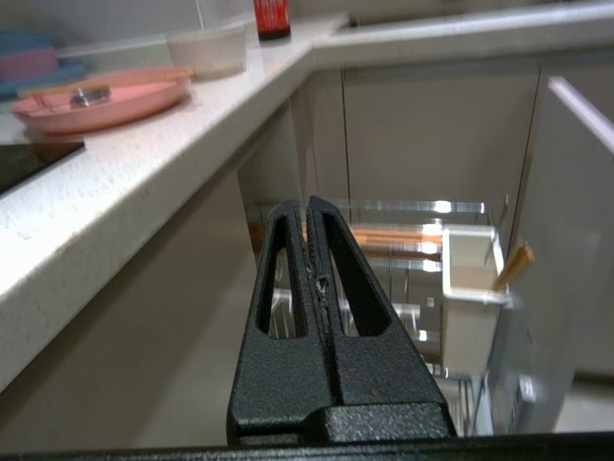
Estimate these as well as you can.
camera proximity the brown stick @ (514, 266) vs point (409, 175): brown stick @ (514, 266)
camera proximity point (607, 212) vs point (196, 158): point (196, 158)
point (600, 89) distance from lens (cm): 67.7
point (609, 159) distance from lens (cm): 42.2
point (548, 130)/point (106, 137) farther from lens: point (548, 130)
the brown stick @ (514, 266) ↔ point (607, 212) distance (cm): 11.5
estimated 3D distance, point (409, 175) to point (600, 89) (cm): 31.9
